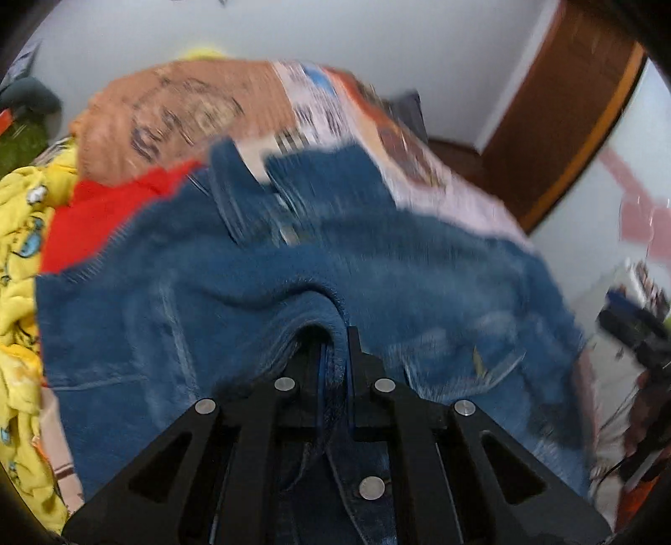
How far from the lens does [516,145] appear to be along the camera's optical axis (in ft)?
4.655

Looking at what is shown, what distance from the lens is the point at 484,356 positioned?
0.178 meters

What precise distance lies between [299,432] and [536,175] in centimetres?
202.8

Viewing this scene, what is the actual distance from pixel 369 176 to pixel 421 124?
53.75 inches

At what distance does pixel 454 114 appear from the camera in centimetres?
148.5

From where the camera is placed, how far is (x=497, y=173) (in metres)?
1.649

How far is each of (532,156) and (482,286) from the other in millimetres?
1860

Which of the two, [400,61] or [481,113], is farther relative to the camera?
[481,113]

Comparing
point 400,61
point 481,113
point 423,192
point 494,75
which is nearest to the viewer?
point 423,192

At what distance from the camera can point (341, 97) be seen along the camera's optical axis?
0.440 m

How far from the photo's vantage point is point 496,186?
1685mm

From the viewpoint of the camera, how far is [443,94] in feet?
4.348

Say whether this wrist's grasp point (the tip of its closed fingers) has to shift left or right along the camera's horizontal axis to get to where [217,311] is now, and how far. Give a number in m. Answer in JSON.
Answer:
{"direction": "left", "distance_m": 0.083}

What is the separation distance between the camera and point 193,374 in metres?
0.141

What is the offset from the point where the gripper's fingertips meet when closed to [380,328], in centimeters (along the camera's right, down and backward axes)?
(3.2, 0.8, -5.3)

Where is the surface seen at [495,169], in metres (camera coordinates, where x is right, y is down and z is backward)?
(1.268, -0.806, -1.665)

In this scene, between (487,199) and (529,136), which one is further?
(529,136)

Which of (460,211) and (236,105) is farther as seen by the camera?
(236,105)

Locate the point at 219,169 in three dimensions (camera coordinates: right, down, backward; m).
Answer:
(-0.097, -0.083, -0.185)

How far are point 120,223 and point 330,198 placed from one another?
0.708 feet

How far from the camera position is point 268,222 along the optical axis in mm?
200

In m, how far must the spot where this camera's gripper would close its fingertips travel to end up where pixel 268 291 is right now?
0.070

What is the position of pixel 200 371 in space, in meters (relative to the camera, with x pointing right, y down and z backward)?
(-0.089, 0.067, -0.143)

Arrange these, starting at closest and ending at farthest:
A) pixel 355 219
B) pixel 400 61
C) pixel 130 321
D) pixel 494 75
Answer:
pixel 130 321, pixel 355 219, pixel 400 61, pixel 494 75

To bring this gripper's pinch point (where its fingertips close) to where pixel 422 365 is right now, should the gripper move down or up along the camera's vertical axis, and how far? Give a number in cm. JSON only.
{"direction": "down", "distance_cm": 3.4}

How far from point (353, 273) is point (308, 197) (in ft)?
0.267

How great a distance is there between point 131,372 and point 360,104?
598 mm
